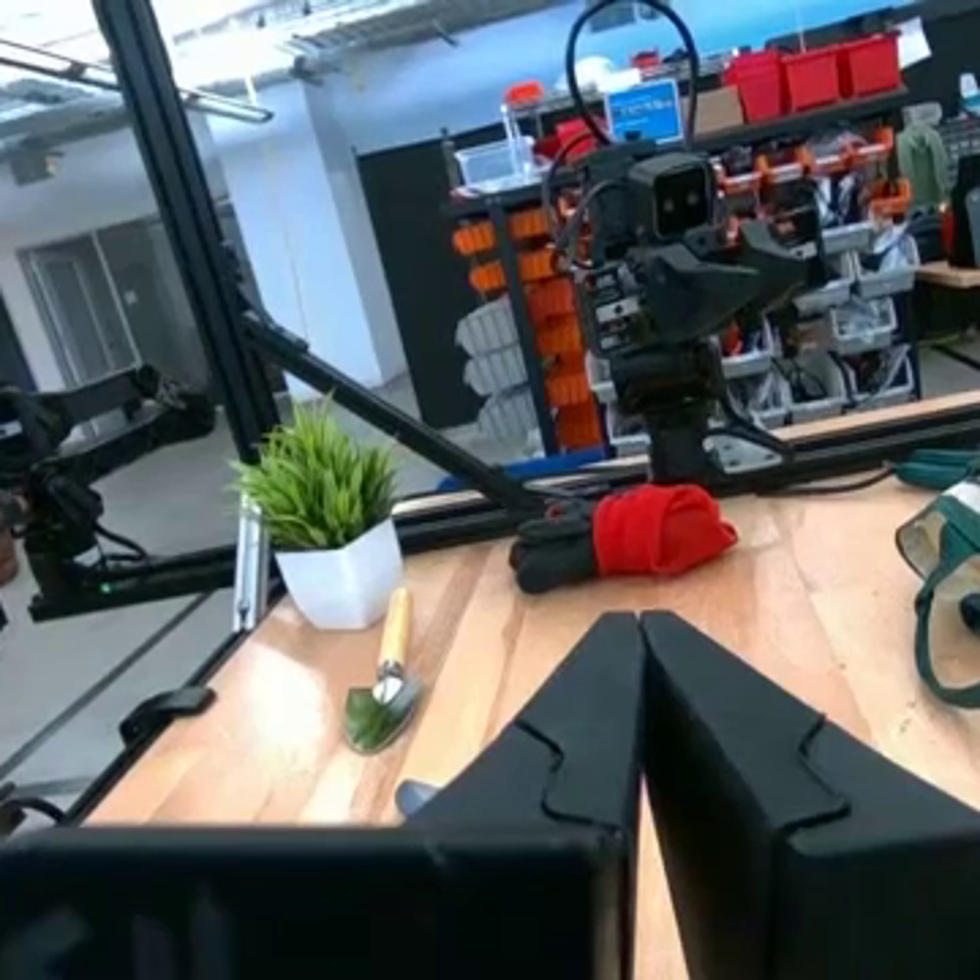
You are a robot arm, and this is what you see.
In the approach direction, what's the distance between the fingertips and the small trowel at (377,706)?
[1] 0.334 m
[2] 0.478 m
1

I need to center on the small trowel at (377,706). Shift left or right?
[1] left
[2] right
1

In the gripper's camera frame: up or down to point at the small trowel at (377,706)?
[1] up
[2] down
2

